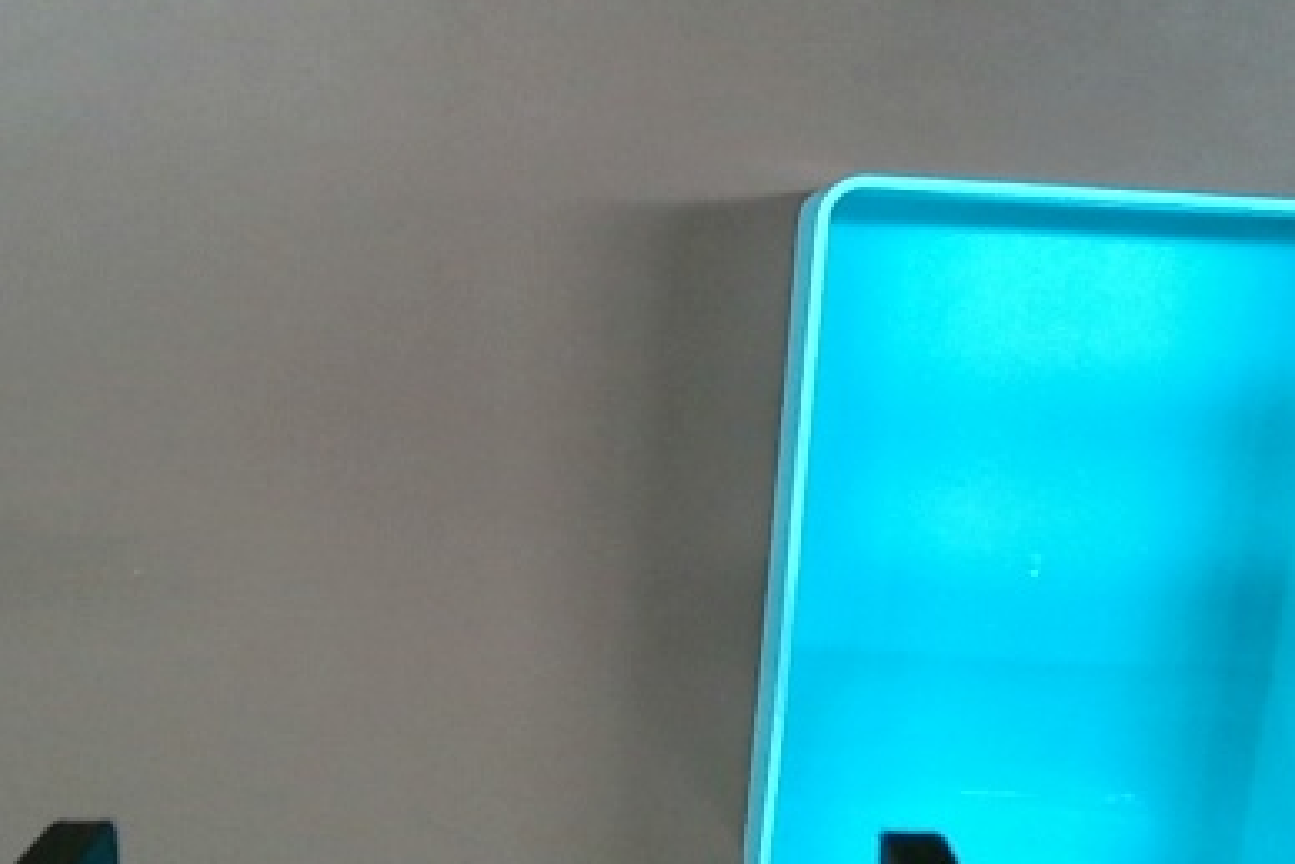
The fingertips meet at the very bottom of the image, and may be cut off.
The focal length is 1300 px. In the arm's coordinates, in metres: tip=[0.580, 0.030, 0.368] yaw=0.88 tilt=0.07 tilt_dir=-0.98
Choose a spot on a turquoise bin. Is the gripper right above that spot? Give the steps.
Turquoise bin: pixel (1146, 465)
Going straight down, the gripper lands at: (575, 384)
Error right in the image: about 0.225 m
Error up in the image: about -0.036 m
Image right, in the arm's axes = (cos(yaw), sin(yaw)) = (cos(0.88), sin(0.88)) = (0.637, 0.771)
Image up, in the arm's axes = (-sin(yaw), cos(yaw)) = (-0.771, 0.637)
Move = error right * image right + error up * image up = 0.225 * (0.637, 0.771) + (-0.036) * (-0.771, 0.637) = (0.171, 0.151) m
New position = tip + move = (0.580, 0.030) + (0.171, 0.151) = (0.751, 0.181) m
Distance to move = sqrt(0.171^2 + 0.151^2) = 0.228 m
Lined up (within 0.02 m)? 0.228 >= 0.02, so no
